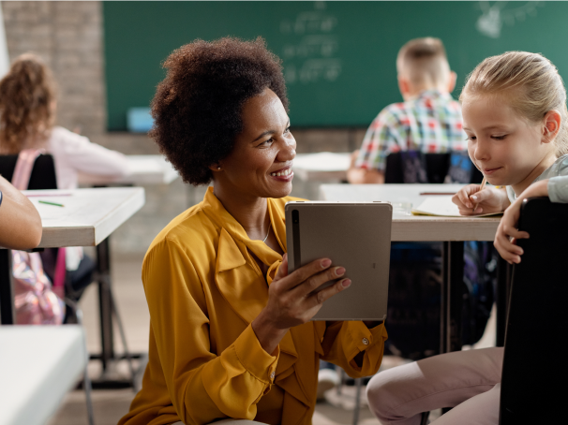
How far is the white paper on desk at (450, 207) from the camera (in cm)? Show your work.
Edge pixels: (412, 209), (502, 212)
True span ≈ 19.6 cm
Span in pixels = √((502 - 412)² + (212 - 209)²) = 90 px
Focal length ≈ 610 px
Depth = focal length · true span / span in pixels = 610 · 19.6 / 90 = 132.8 cm
